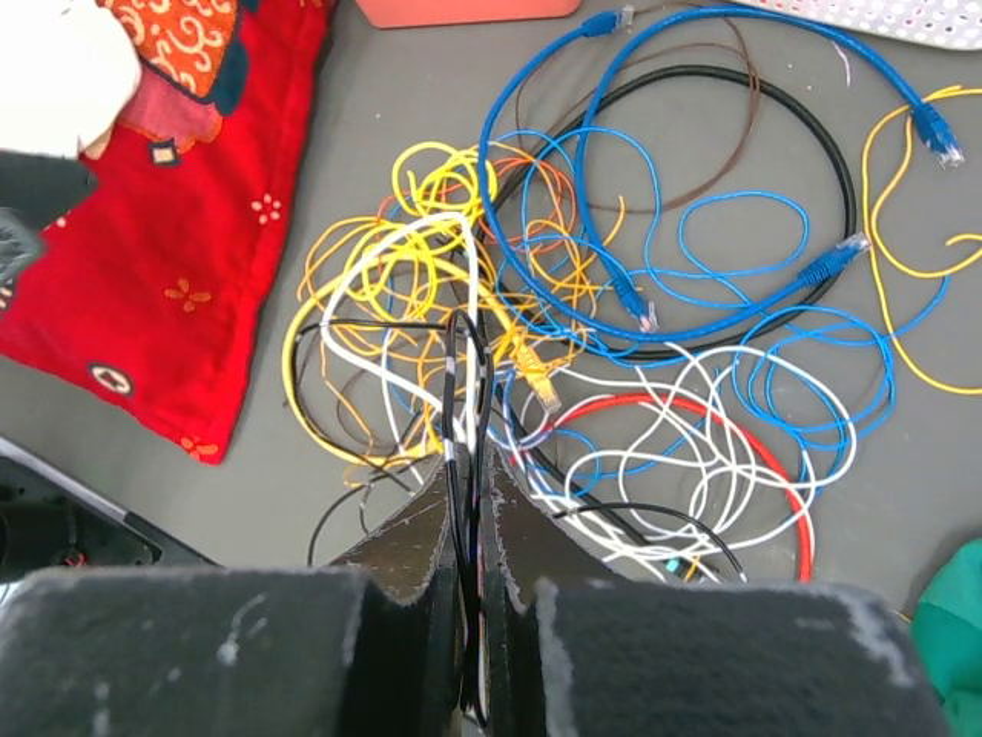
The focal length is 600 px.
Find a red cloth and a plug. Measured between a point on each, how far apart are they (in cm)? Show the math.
Red cloth: at (148, 287), depth ≈ 43.9 cm
Plug: at (932, 126), depth ≈ 36.9 cm
Offset across the image ≈ 53.4 cm
Depth offset = 43.9 − 36.9 = 7.0 cm
Straight-line distance = √(offset across the image² + depth offset²) = √(53.4² + 7.0²) = 53.9 cm
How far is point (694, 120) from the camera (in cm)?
42.1
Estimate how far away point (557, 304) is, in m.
0.394
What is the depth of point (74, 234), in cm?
40.9
